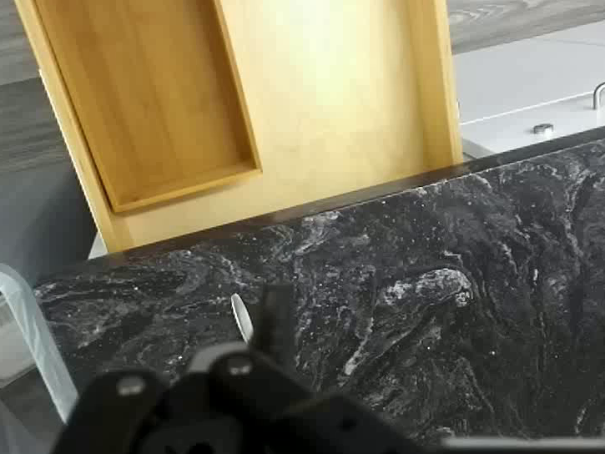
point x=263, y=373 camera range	0.114 meters.
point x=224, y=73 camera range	0.644 meters.
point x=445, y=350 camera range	0.642 meters.
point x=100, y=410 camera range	0.103 meters.
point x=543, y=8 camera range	1.394 meters.
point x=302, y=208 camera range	0.588 meters.
